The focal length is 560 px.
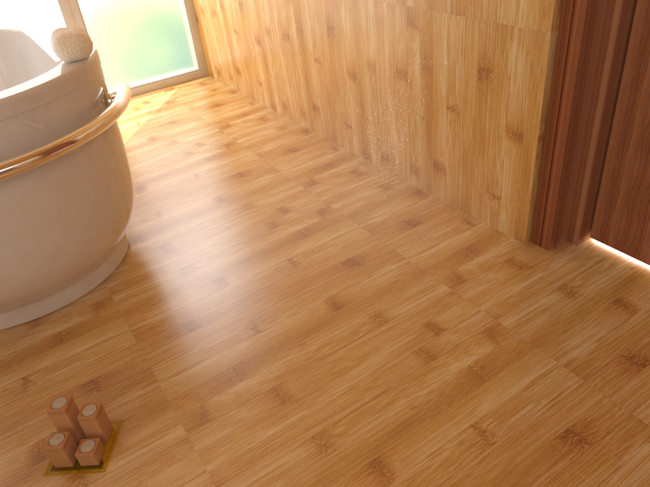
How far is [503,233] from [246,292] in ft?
2.83

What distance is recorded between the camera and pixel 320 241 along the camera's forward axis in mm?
1935

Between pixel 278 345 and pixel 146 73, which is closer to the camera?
pixel 278 345

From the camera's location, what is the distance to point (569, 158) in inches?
62.8

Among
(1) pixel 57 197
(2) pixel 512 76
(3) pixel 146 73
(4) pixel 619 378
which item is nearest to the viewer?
(4) pixel 619 378

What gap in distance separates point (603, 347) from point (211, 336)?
3.40 ft

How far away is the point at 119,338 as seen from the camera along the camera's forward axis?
1618mm

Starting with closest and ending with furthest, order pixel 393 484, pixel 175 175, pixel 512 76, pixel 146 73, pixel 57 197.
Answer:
pixel 393 484 < pixel 57 197 < pixel 512 76 < pixel 175 175 < pixel 146 73

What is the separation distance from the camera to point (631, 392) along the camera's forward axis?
1293 mm

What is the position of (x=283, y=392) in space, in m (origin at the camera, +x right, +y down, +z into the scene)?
(-0.10, 0.37, 1.39)

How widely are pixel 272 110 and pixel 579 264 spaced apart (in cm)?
186

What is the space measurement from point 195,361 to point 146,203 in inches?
38.8

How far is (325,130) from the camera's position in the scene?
263 centimetres

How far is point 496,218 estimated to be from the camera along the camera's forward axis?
1.87 meters

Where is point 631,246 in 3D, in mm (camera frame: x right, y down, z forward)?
(901, 10, 1652)

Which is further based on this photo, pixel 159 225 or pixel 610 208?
pixel 159 225

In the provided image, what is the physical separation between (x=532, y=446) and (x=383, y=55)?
4.66ft

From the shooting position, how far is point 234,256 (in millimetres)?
1909

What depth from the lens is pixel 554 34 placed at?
1.45 metres

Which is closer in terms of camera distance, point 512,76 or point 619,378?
point 619,378

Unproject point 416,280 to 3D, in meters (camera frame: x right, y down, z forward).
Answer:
(0.28, 0.11, 1.70)

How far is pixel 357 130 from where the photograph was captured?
94.1 inches

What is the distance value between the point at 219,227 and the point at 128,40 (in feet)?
6.23
